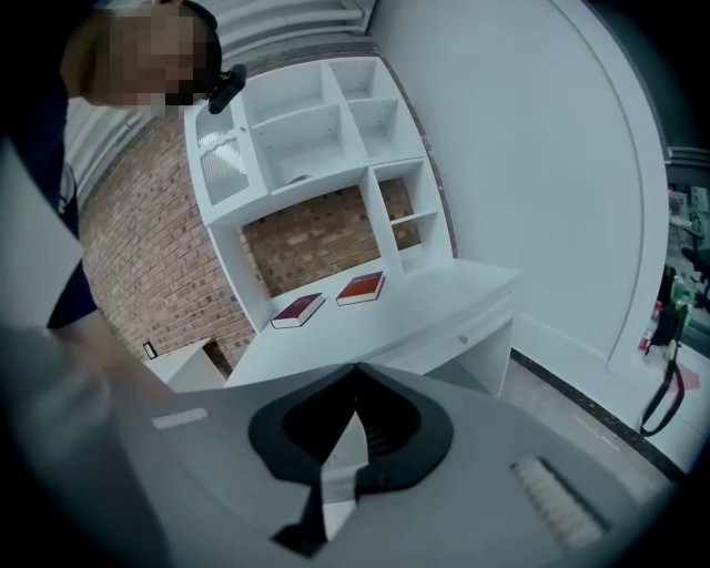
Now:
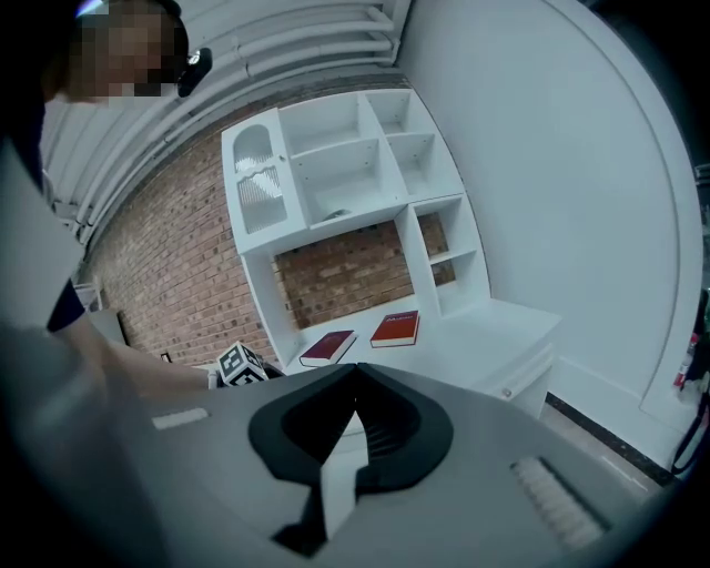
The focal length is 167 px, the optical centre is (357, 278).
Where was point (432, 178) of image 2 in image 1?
[395, 142]
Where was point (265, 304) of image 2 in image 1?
[235, 273]
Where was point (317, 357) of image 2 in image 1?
[287, 318]
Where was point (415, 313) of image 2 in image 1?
[380, 273]
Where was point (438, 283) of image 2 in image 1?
[404, 245]
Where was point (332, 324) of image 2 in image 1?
[302, 289]
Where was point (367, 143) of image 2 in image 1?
[329, 109]
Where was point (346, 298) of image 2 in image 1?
[315, 265]
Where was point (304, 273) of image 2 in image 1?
[272, 242]
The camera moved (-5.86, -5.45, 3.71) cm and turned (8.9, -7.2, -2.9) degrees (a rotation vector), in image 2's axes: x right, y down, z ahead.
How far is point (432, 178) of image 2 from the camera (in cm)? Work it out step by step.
In image 1: (395, 142)
Lens distortion: too large to triangulate
Depth by eye ≈ 76.5 cm
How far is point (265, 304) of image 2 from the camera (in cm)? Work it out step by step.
In image 1: (235, 273)
Lens distortion: too large to triangulate
Depth by eye ≈ 65.6 cm
